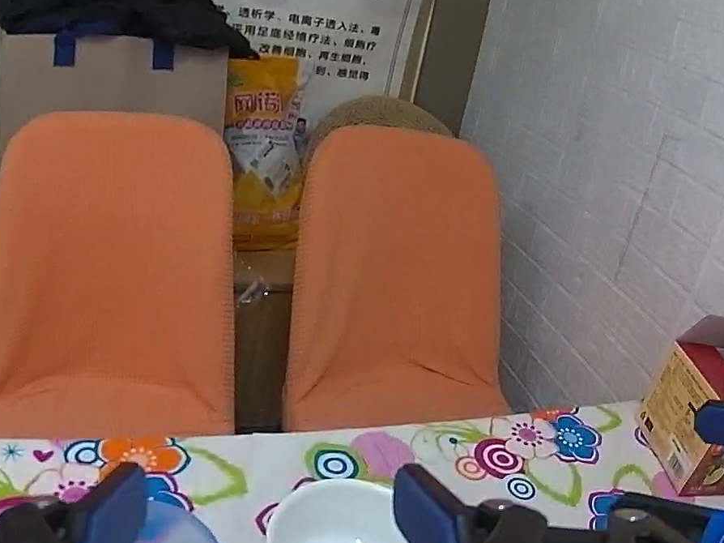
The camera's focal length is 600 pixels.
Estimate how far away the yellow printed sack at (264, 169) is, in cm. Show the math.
Physical size ≈ 39.8 cm
Edges: (264, 57), (264, 249)
Apparent size = 249 − 57 = 192 px
Depth = focal length × physical size / apparent size = 600 × 39.8 / 192 = 124.4 cm
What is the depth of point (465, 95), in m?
1.292
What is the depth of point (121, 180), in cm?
78.2
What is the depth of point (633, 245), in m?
0.830
